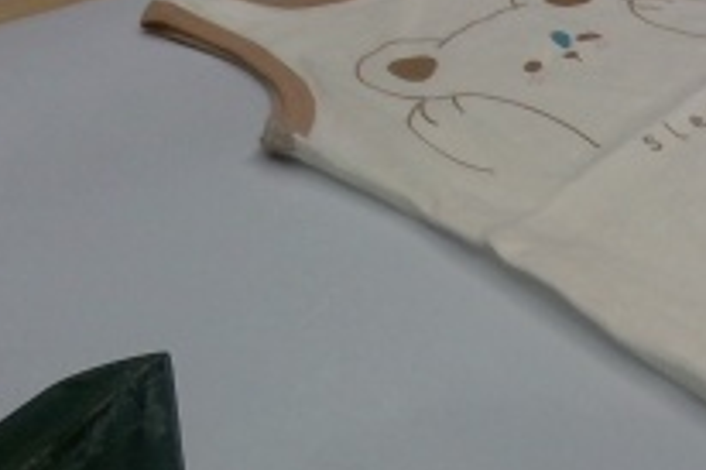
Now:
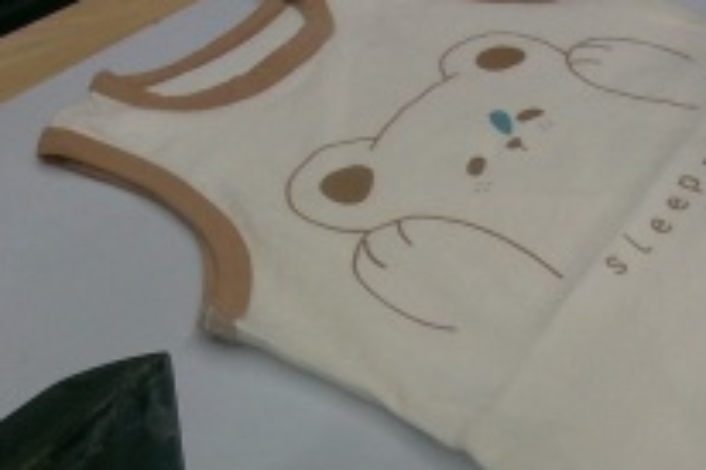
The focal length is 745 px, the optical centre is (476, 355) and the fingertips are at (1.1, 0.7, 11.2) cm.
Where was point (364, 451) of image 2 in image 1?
[394, 243]
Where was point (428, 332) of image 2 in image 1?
[468, 171]
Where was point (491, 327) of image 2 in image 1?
[527, 173]
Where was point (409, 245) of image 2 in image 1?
[461, 112]
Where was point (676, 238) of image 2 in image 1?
out of view
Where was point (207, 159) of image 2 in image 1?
[289, 39]
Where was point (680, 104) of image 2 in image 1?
out of view
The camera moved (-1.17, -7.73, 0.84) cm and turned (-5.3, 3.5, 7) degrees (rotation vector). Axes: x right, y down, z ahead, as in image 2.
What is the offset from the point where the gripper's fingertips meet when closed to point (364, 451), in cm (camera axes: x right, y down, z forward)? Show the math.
Match in image 1: (394, 243)
Lens distortion: small
Corrected for the turn = (394, 243) rotated by (5.3, -3.5, -7) degrees = (328, 184)
Parallax in y = 184 − 451 = -267 px
Pixels from centre = 184 − 355 = -171 px
Depth = (focal length × move down − pixels from centre × move ahead) / parallax = (745 × (-7.73) − (-171) × 0.84) / (-267) = (-5758.85 − (-143.64)) / (-267) = -5615.21 / (-267) = 21.0 cm
Right of the camera = (x − centre x) × depth / focal length = (364 − 476) × 21.0 / 745 = -3.2 cm
Down from the camera = (y − centre y) × depth / focal length = (451 − 355) × 21.0 / 745 = 2.7 cm
Offset = (right, down, depth) − fingertips = (-3.2, 2.7, 21.0) − (1.1, 0.7, 11.2) = (-4.3, 2.0, 9.8) cm
Between the fingers? no
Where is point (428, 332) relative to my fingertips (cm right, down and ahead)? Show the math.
Match in image 1: (468, 171)
Lens distortion: small
Corrected for the turn = (468, 171) rotated by (5.3, -3.5, -7) degrees = (394, 101)
Parallax in y = 101 − 332 = -231 px
Pixels from centre = 101 − 355 = -254 px
Depth = (focal length × move down − pixels from centre × move ahead) / parallax = (745 × (-7.73) − (-254) × 0.84) / (-231) = (-5758.85 − (-213.36)) / (-231) = -5545.49 / (-231) = 24.0 cm
Right of the camera = (x − centre x) × depth / focal length = (428 − 476) × 24.0 / 745 = -1.5 cm
Down from the camera = (y − centre y) × depth / focal length = (332 − 355) × 24.0 / 745 = -0.7 cm
Offset = (right, down, depth) − fingertips = (-1.5, -0.7, 24.0) − (1.1, 0.7, 11.2) = (-2.6, -1.4, 12.8) cm
Between the fingers? no
